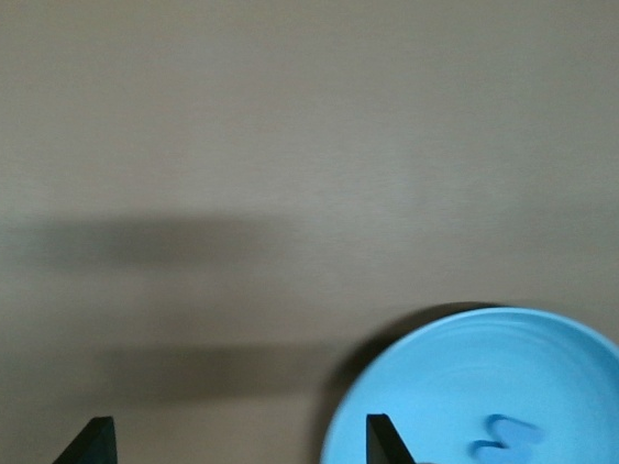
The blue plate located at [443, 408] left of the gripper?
no
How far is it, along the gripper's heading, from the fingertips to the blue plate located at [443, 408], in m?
0.089m
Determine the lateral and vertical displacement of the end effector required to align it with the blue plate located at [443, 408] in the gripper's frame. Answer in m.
right: 0.118m, down: 0.038m
